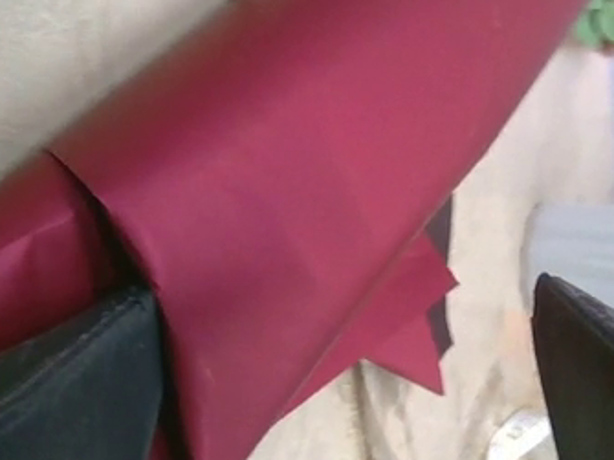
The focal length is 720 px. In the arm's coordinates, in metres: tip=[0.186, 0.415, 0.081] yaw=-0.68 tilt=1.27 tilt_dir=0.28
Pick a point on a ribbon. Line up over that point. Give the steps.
Ribbon: pixel (523, 433)
Spot straight below the gripper: (266, 287)
Gap right in the image: about 0.381 m
Gap up in the image: about -0.136 m
Image right, in the arm's axes = (cos(yaw), sin(yaw)) = (cos(-0.68), sin(-0.68)) = (0.778, -0.629)
Image up, in the arm's axes = (-sin(yaw), cos(yaw)) = (0.629, 0.778)
Move = gap right * image right + gap up * image up = 0.381 * (0.778, -0.629) + (-0.136) * (0.629, 0.778) = (0.211, -0.345) m
Goal = tip + move = (0.186, 0.415) + (0.211, -0.345) = (0.397, 0.070) m
Distance to move = sqrt(0.211^2 + (-0.345)^2) = 0.404 m
Lined up already (within 0.02 m)? 0.404 >= 0.02, so no
